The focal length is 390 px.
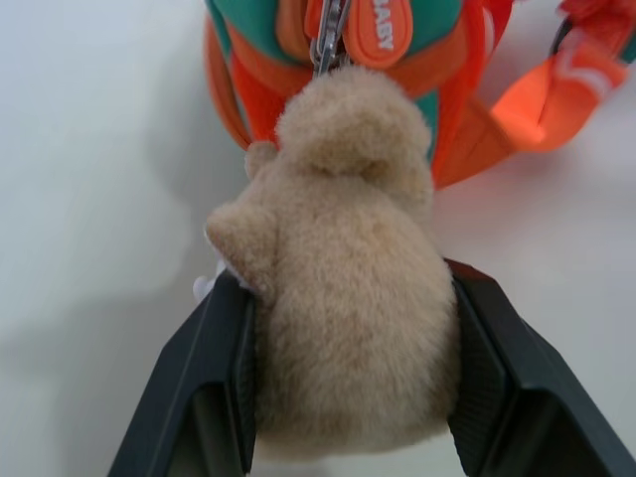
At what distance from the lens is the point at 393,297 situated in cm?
6.9

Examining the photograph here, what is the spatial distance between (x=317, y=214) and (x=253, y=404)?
0.037 meters

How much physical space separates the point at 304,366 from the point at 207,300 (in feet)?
0.072

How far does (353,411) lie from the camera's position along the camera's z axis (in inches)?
2.62

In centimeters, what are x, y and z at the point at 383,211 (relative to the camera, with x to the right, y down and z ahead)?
(1.3, -0.6, 7.7)

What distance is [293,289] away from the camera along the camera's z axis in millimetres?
70

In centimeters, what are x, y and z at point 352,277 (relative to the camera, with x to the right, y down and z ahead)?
(0.6, 0.7, 6.9)

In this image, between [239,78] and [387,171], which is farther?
[239,78]

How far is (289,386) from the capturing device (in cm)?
6.9

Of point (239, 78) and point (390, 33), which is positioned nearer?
point (390, 33)

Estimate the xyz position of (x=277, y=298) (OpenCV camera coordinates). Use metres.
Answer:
(-0.007, 0.011, 0.071)

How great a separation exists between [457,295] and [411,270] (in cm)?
1.1

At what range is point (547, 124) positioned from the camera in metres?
0.161

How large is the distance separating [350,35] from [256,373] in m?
0.073

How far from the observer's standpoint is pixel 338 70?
8.7cm

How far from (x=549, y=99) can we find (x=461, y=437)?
151 mm

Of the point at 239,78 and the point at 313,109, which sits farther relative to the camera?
the point at 239,78

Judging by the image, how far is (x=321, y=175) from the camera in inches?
3.09

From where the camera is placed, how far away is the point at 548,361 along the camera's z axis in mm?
62

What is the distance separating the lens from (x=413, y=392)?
6.9 cm
